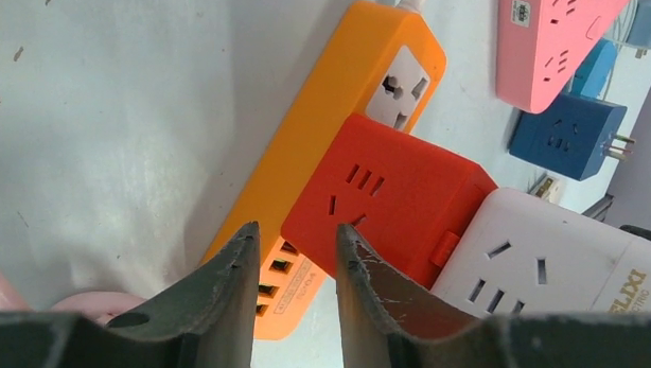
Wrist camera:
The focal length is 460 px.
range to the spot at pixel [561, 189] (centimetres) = 53.8
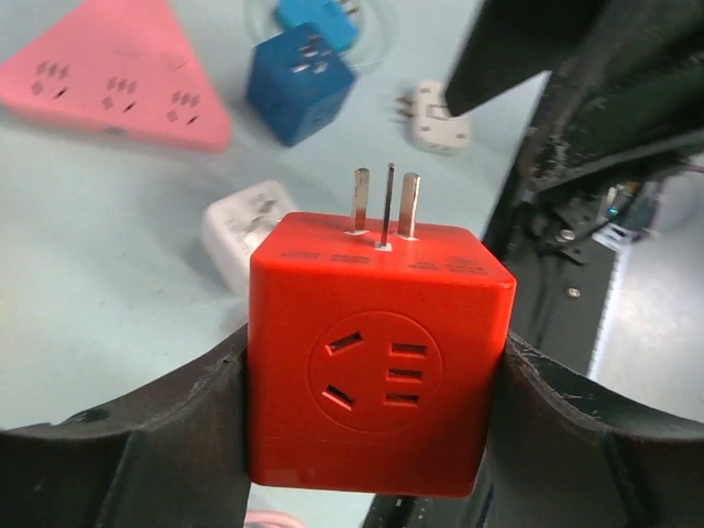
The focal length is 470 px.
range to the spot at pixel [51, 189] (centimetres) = 34.2
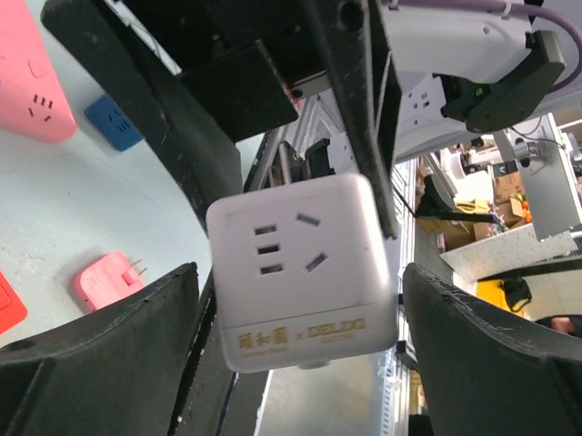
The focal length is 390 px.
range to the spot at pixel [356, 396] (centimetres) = 72.3
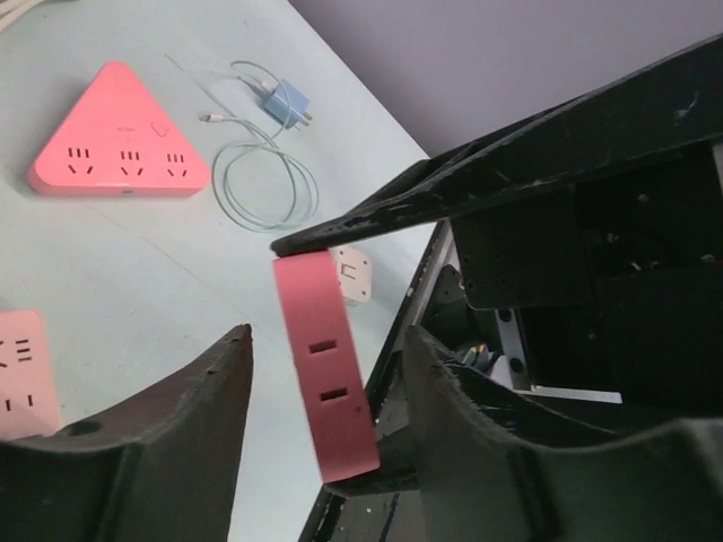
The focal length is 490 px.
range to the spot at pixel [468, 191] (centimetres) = 13.2
